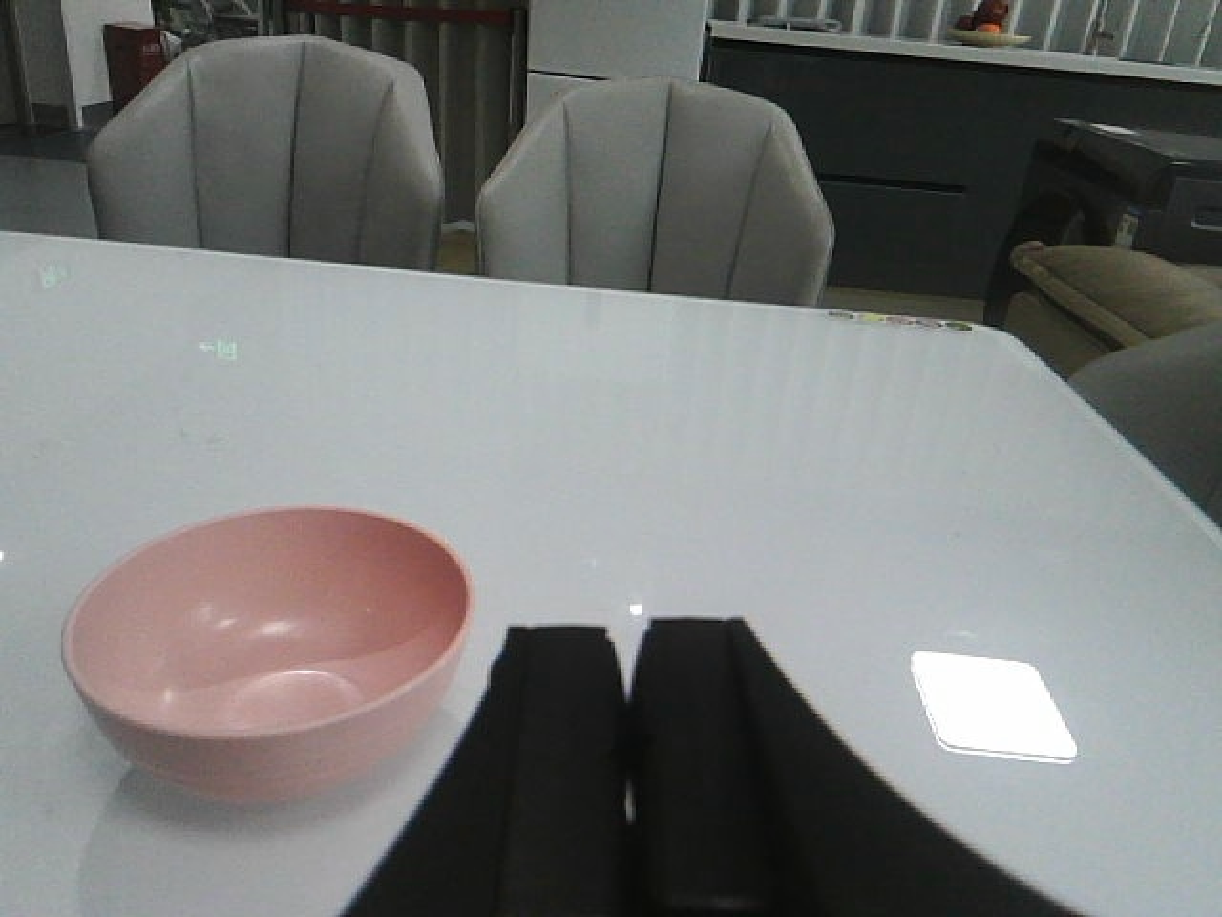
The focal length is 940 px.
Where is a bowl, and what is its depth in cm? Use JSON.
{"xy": [264, 650], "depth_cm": 38.0}
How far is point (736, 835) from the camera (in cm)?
7.9
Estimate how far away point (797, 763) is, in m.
0.081
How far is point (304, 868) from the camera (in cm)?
30.7
